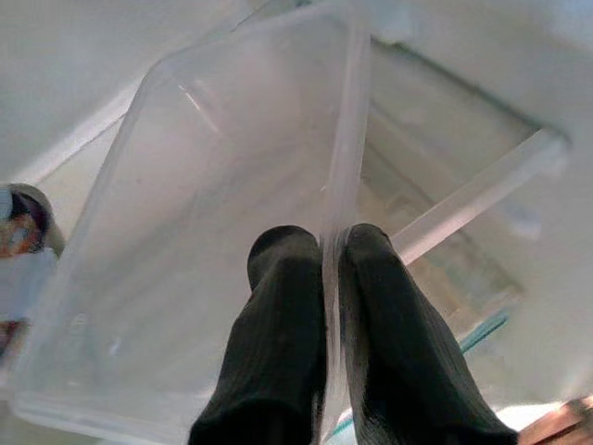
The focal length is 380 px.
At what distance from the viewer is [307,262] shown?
0.240 feet

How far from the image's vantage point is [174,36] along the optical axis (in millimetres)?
260

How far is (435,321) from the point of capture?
6.5 cm

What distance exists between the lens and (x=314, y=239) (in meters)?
0.092

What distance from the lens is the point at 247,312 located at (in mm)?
67

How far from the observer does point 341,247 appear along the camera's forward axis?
90 mm

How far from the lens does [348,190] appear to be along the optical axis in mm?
103

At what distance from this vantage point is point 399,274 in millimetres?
72

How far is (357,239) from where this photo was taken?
0.084 metres
